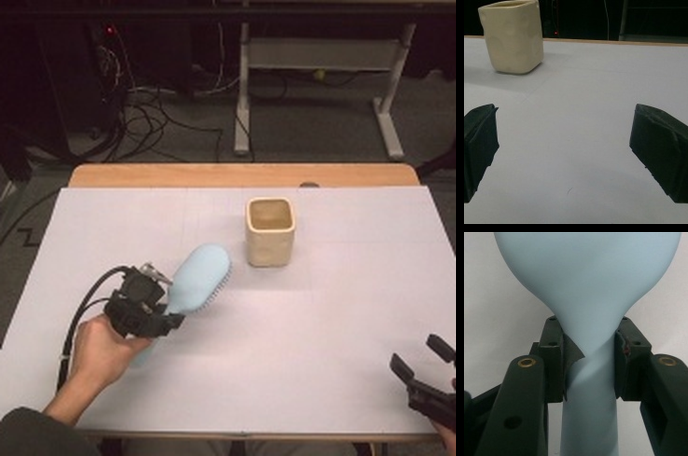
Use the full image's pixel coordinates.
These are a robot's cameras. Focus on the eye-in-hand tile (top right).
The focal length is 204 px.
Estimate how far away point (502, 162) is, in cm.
18.8
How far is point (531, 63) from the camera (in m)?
0.346
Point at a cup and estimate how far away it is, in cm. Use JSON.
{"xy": [512, 34], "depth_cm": 30.8}
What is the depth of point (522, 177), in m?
0.172
